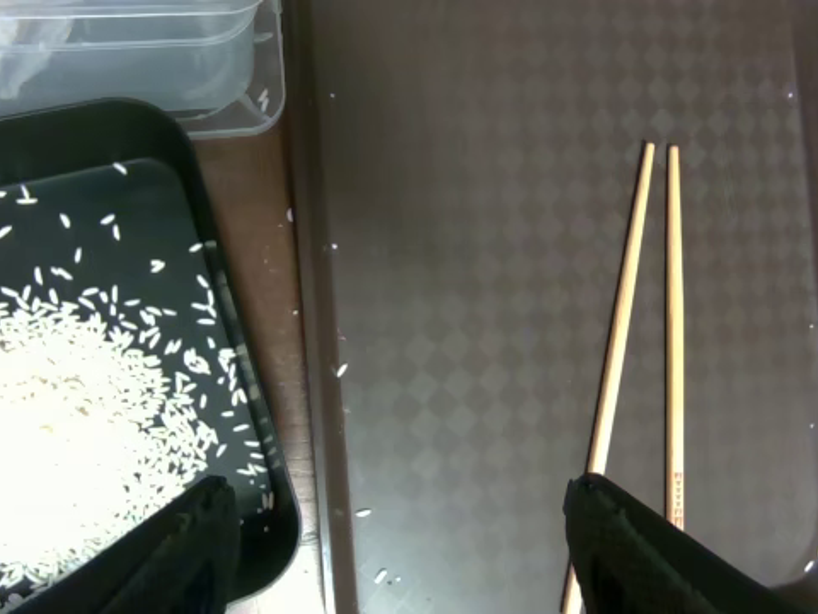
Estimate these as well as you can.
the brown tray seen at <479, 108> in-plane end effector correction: Right: 40 mm, then up: 41 mm
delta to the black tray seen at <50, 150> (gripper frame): Left: 133 mm, then up: 34 mm, then forward: 144 mm
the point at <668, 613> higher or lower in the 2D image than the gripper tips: Lower
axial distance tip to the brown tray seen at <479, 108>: 213 mm
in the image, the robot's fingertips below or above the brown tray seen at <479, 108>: Below
